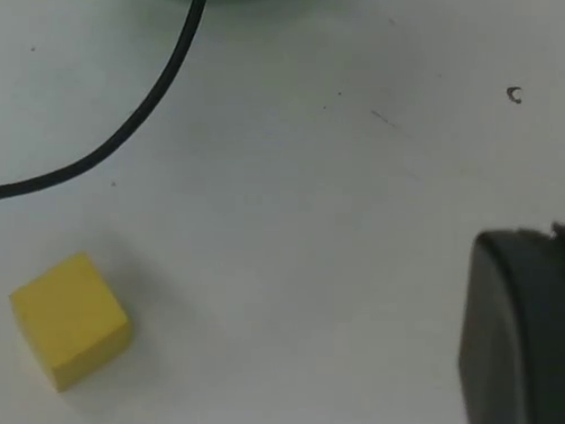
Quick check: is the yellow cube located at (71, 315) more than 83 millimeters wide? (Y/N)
N.

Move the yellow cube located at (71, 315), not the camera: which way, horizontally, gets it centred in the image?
Right.

